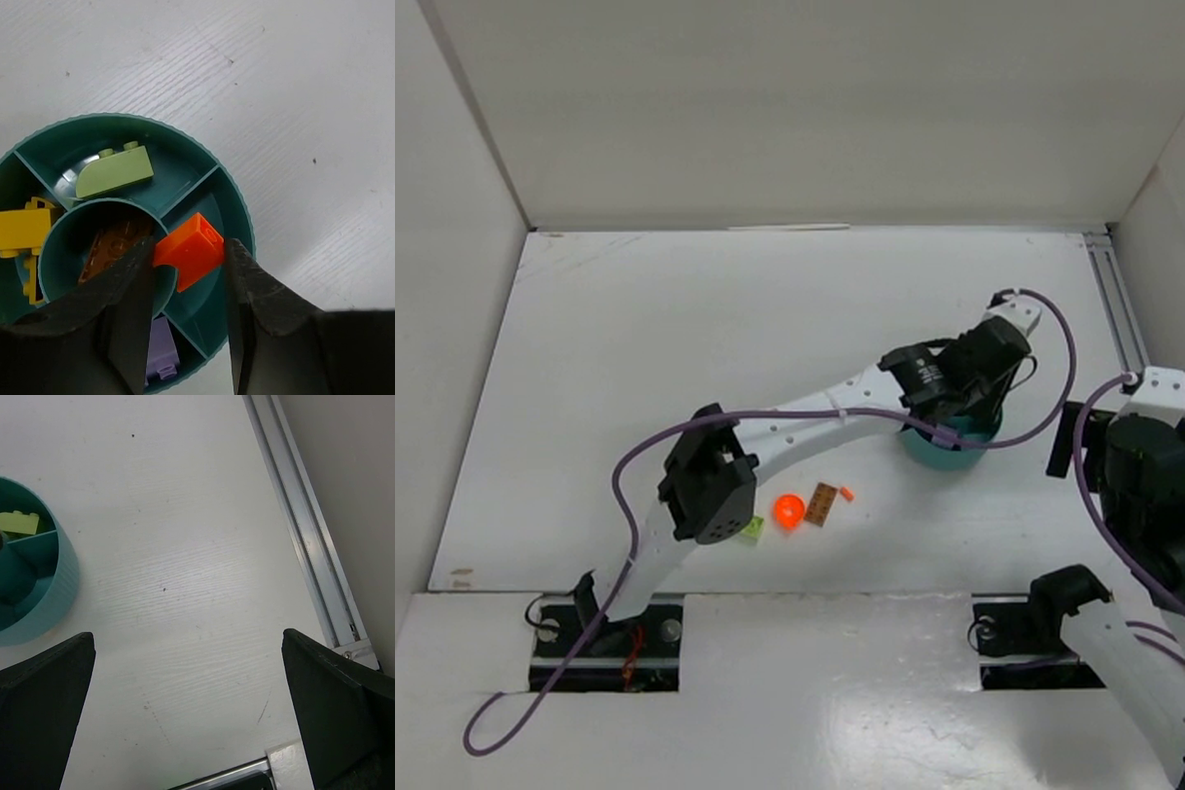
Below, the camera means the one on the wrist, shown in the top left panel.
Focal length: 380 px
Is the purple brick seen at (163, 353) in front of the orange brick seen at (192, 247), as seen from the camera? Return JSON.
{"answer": false}
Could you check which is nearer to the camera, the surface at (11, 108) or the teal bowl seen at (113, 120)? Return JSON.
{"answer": "teal bowl seen at (113, 120)"}
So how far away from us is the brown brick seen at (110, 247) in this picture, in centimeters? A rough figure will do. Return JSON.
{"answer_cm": 23}
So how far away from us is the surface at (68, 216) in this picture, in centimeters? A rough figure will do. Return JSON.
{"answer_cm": 17}
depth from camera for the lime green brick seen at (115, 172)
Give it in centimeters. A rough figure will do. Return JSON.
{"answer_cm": 23}
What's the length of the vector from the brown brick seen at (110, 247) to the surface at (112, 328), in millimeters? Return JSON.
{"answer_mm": 160}
